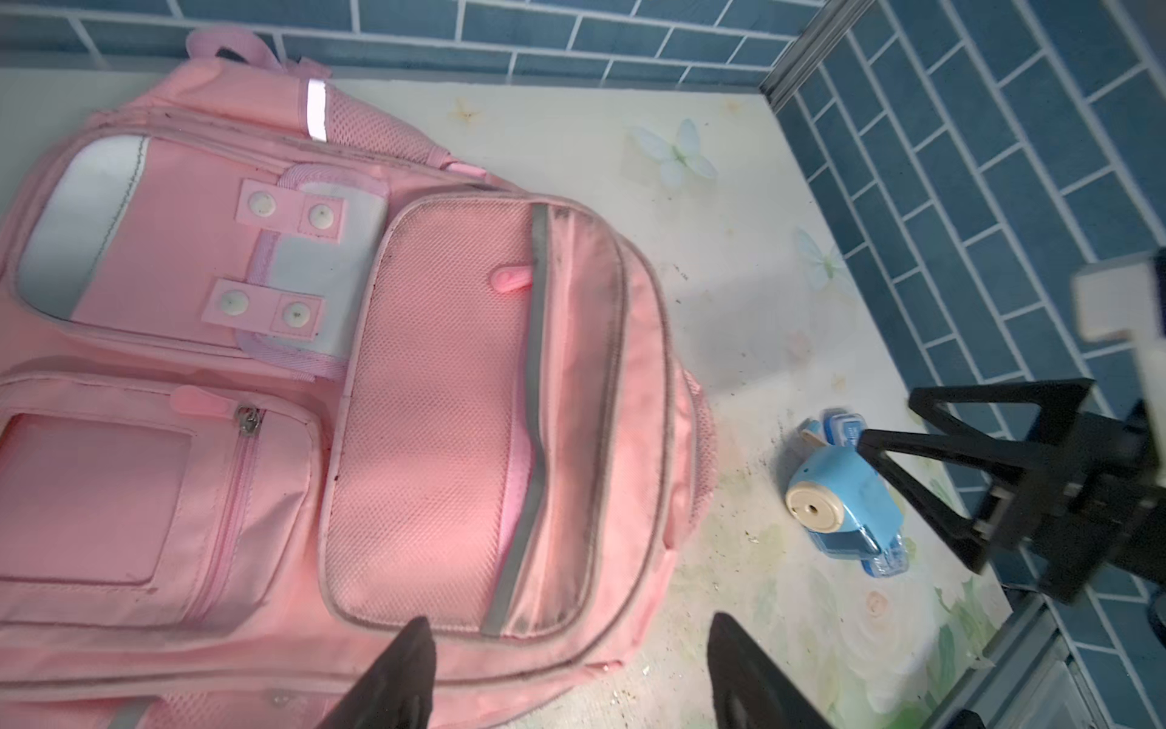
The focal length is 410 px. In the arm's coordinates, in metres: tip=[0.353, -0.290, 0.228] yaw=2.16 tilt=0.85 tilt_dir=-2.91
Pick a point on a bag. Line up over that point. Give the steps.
Bag: pixel (442, 410)
Going straight down, the gripper lands at: (461, 581)
Error right in the image ≈ -0.017 m
Error up in the image ≈ 0.091 m
Image right, in the arm's axes = (cos(yaw), sin(yaw)) = (cos(2.16), sin(2.16)) = (-0.556, 0.831)
Image up, in the arm's axes = (-sin(yaw), cos(yaw)) = (-0.831, -0.556)
Move = error right * image right + error up * image up = -0.017 * (-0.556, 0.831) + 0.091 * (-0.831, -0.556) = (-0.066, -0.065) m
Goal = tip + move = (0.353, -0.290) + (-0.066, -0.065) = (0.287, -0.355) m
Distance to move = sqrt((-0.066)^2 + (-0.065)^2) = 0.093 m
Lined up already (within 0.02 m)? 0.093 >= 0.02, so no
